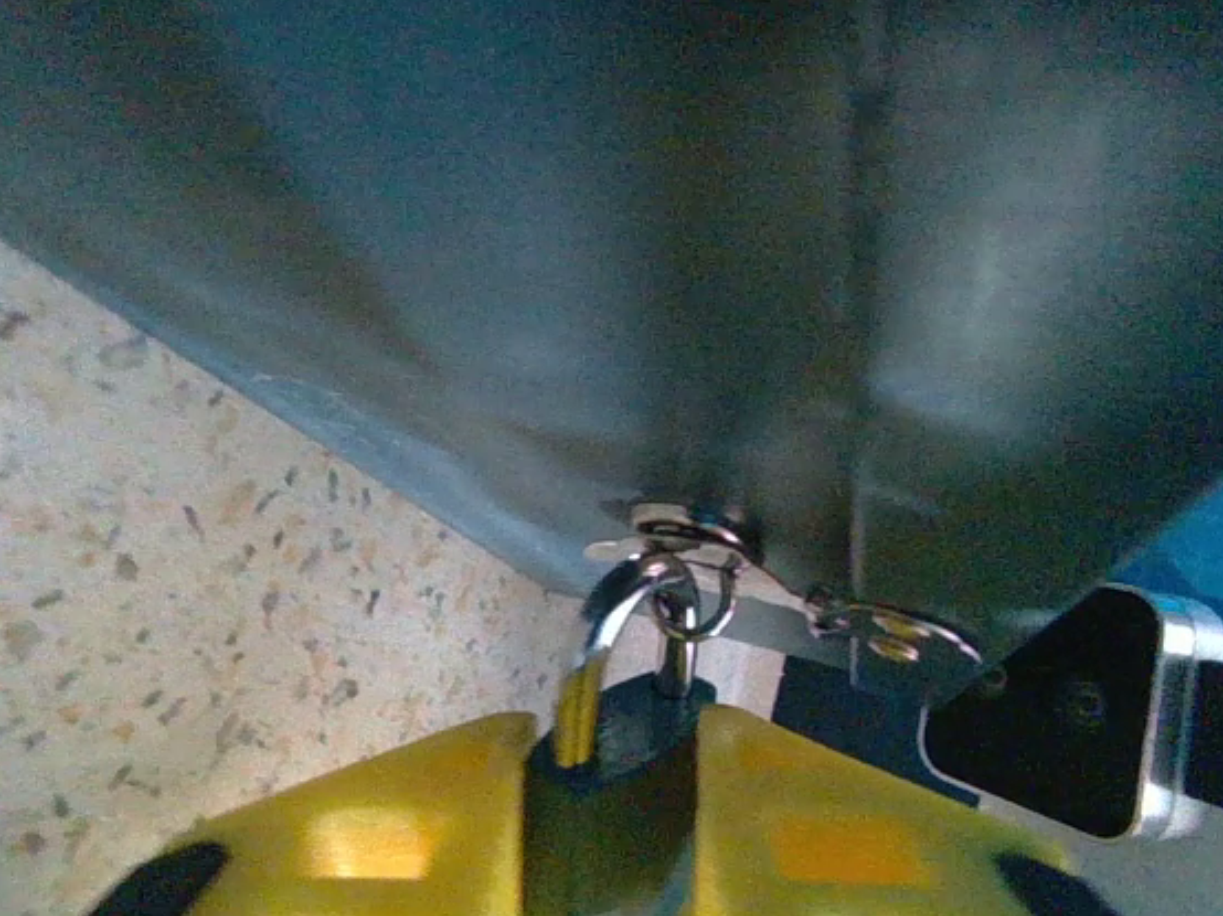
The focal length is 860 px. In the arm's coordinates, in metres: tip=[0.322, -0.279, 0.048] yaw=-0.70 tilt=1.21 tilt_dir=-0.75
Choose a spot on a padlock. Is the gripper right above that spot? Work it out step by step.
Padlock: at (605, 875)
Where the gripper would land: (319, 668)
Gap right in the picture ≈ -0.015 m, ignoring height (the point only appears right of the landing spot because of the viewpoint)
Gap up in the picture ≈ 0.002 m
Picture right, in the arm's axes = (cos(yaw), sin(yaw)) = (cos(-0.70), sin(-0.70)) = (0.765, -0.644)
Picture up, in the arm's axes = (-sin(yaw), cos(yaw)) = (0.644, 0.765)
Move = gap right × picture right + gap up × picture up = -0.015 × (0.765, -0.644) + 0.002 × (0.644, 0.765) = (-0.010, 0.011) m
Target = tip + move = (0.322, -0.279) + (-0.010, 0.011) = (0.312, -0.268) m
Distance to move = √((-0.010)² + 0.011²) = 0.015 m
Lined up (within 0.02 m)? 0.015 < 0.02, so yes
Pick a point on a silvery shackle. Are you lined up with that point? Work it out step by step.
Silvery shackle: at (617, 610)
Where the gripper would land: (319, 668)
Gap right in the picture ≈ 0.003 m
Gap up in the picture ≈ 0.018 m
Picture right, in the arm's axes = (cos(yaw), sin(yaw)) = (cos(-0.70), sin(-0.70)) = (0.765, -0.644)
Picture up, in the arm's axes = (-sin(yaw), cos(yaw)) = (0.644, 0.765)
Move = gap right × picture right + gap up × picture up = 0.003 × (0.765, -0.644) + 0.018 × (0.644, 0.765) = (0.014, 0.012) m
Target = tip + move = (0.322, -0.279) + (0.014, 0.012) = (0.336, -0.267) m
Distance to move = √(0.014² + 0.012²) = 0.018 m
Lined up (within 0.02 m)? 0.018 < 0.02, so yes
